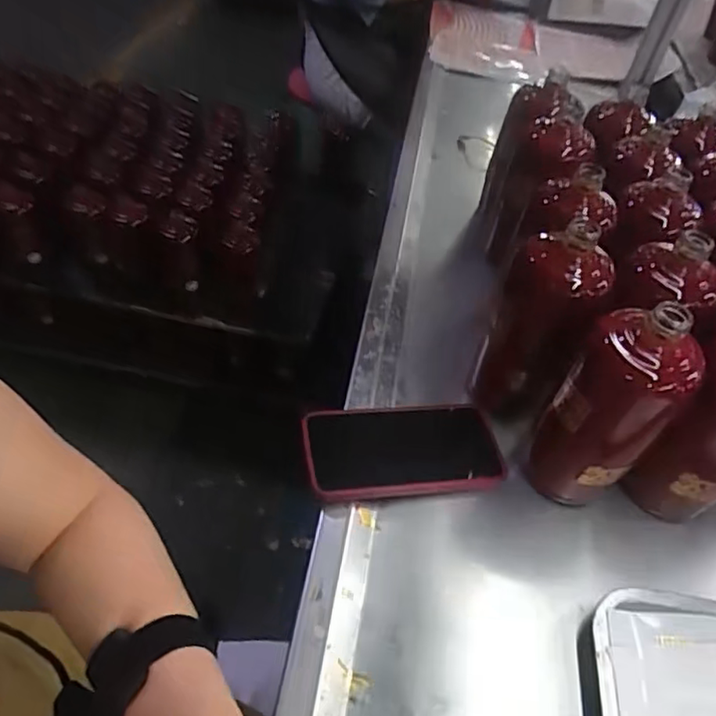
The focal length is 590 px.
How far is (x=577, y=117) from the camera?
2.073 feet

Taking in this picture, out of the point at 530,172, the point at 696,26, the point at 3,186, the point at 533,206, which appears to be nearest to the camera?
the point at 533,206

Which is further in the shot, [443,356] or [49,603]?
[443,356]

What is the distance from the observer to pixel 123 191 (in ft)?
3.71

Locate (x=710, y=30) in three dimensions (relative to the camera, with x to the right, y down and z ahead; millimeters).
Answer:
(800, -743, 1362)

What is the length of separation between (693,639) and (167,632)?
36.1 centimetres

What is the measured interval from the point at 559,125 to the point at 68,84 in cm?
121.2

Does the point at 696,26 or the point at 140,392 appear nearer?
the point at 140,392

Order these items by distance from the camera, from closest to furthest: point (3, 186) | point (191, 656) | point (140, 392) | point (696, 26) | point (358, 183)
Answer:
point (191, 656)
point (3, 186)
point (140, 392)
point (358, 183)
point (696, 26)

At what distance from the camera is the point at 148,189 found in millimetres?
1146

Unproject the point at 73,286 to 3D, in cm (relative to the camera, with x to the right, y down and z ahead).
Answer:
(-56.0, -14.2, 116.1)

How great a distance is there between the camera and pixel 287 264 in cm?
123.7

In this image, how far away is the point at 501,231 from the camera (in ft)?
2.65

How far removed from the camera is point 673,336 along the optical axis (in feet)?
1.31

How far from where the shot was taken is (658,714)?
399 mm

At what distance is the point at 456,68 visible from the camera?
114.4 centimetres

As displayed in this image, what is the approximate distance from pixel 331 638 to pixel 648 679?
0.715 ft

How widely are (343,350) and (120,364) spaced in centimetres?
49.2

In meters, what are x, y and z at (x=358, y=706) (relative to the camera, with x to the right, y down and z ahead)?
(0.000, 0.227, 0.388)

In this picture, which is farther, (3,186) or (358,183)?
(358,183)

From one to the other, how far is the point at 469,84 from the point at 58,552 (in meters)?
1.12

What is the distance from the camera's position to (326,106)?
5.097 ft

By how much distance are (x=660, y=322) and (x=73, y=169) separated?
3.712 feet
